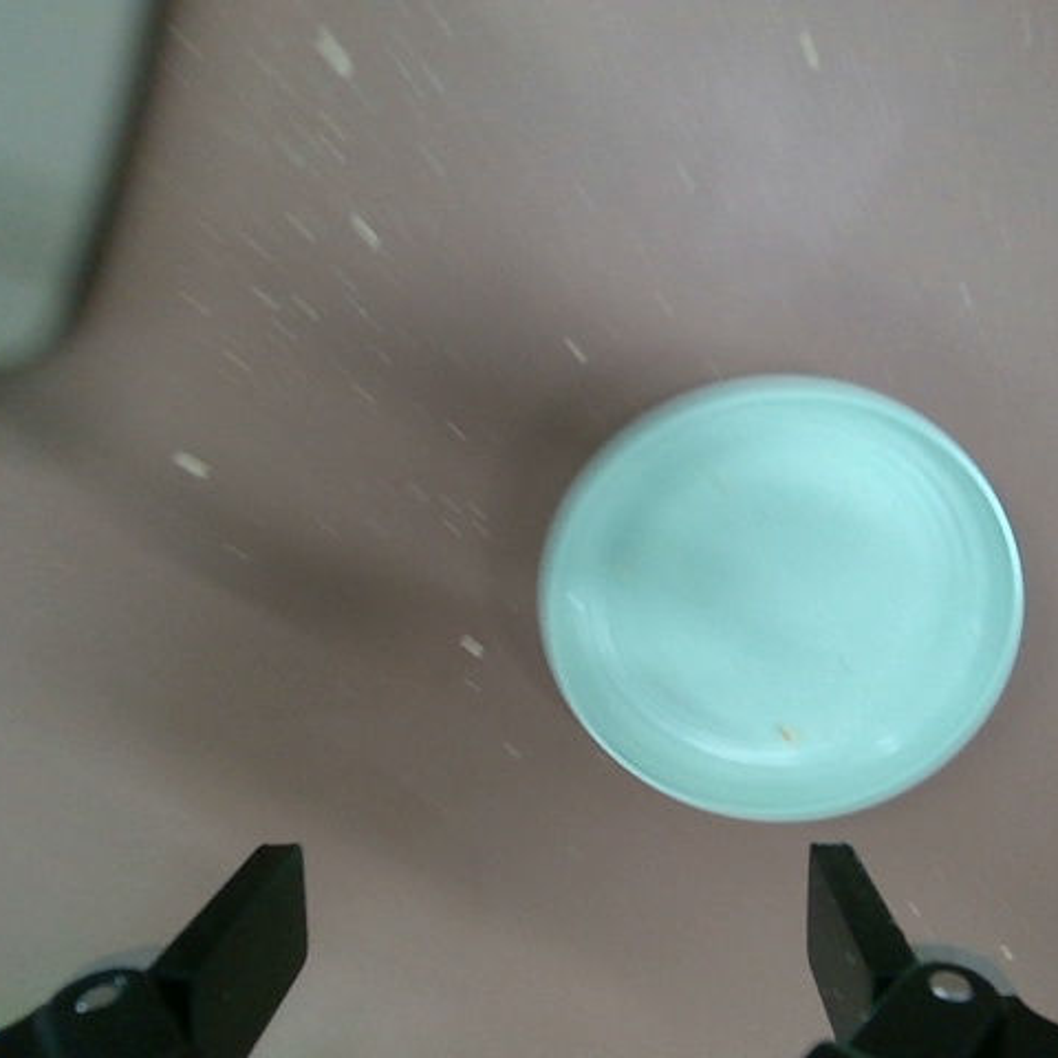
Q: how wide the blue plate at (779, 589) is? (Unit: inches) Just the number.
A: 8.0
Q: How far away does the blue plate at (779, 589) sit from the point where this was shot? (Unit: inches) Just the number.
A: 14.8
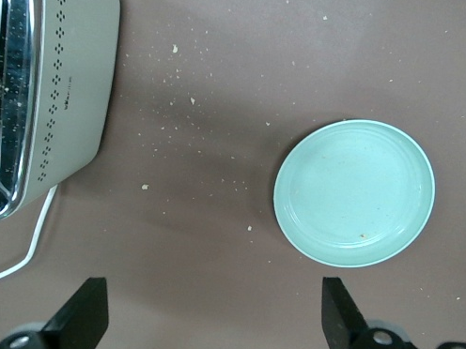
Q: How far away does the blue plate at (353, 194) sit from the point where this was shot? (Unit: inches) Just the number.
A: 18.5
